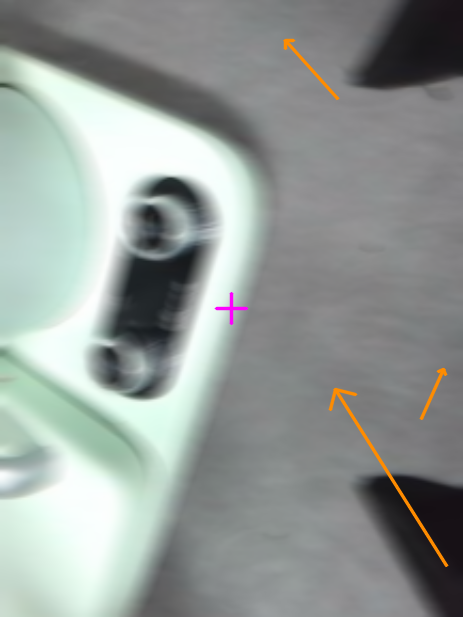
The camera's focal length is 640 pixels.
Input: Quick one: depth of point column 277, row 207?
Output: Roughly 0.369 m.
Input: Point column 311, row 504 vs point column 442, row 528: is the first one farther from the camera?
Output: Yes.
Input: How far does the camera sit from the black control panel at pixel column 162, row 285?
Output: I'd say 0.352 m.
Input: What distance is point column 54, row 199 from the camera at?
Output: About 0.340 m.
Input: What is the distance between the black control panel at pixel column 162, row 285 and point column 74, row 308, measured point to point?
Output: Around 0.071 m, point to point.
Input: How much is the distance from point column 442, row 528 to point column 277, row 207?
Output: ~0.283 m
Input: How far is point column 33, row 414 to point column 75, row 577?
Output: ~0.102 m
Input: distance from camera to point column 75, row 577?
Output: That's 0.394 m.
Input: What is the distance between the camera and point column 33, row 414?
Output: It's roughly 0.387 m from the lens.
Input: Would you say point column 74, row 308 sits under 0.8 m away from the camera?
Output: Yes.
